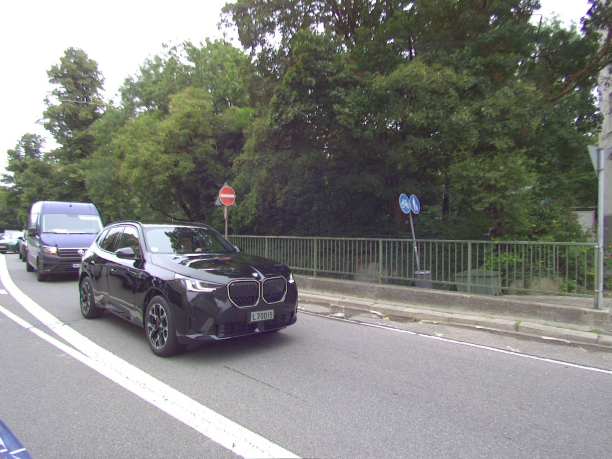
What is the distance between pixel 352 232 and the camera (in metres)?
16.3

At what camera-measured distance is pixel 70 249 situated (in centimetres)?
1118

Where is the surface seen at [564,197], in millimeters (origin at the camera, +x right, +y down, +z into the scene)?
(9194, -1099, 14003)

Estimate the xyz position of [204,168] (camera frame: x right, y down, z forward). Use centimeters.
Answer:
(-579, -338, 2136)

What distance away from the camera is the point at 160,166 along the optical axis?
18.7 meters

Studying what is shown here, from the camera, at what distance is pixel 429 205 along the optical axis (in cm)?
1519

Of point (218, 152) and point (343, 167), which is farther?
point (218, 152)

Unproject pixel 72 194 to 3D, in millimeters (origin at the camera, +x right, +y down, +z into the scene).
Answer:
(-25173, -3693, 40131)

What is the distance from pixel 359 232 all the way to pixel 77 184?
37.7 metres

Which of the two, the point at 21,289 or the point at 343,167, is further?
the point at 343,167

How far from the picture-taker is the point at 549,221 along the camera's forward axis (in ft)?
44.1

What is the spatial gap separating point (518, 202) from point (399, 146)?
545 centimetres

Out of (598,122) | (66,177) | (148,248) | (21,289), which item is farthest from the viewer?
(66,177)

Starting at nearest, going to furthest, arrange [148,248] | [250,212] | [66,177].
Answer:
1. [148,248]
2. [250,212]
3. [66,177]

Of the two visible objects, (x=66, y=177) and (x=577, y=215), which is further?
(x=66, y=177)

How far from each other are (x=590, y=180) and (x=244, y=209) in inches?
1638

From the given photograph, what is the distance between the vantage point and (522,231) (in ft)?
41.7

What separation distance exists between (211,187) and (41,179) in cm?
3086

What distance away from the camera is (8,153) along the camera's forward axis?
55.0 meters

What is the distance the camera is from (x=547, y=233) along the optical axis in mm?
14324

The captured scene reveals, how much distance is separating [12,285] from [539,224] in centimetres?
1684

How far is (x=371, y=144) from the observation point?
11109 mm

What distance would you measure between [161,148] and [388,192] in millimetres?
11802
